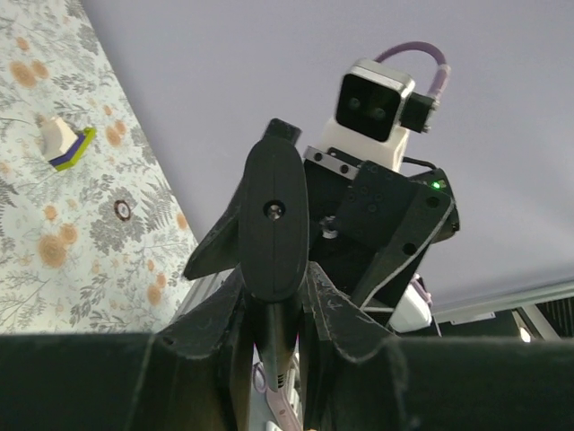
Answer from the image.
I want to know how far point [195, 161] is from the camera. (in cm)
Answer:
I'd estimate 86.7 cm.
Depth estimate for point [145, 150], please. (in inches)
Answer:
About 32.2 in from the camera.
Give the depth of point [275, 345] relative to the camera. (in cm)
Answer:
10.4 cm from the camera.
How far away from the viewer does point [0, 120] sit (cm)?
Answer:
About 50.2 cm from the camera.
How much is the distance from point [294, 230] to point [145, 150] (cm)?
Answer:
Straight line: 80.6 cm.
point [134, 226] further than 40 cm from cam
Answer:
Yep.
